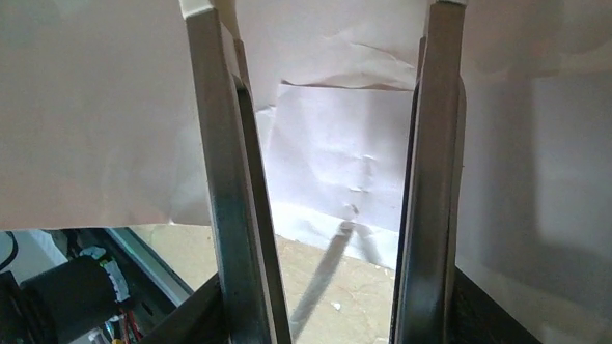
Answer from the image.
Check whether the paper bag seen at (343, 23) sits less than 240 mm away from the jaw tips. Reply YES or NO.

YES

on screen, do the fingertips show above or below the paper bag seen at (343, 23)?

below

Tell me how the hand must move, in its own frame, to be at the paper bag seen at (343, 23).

2 mm right, then 36 mm up, then 120 mm forward

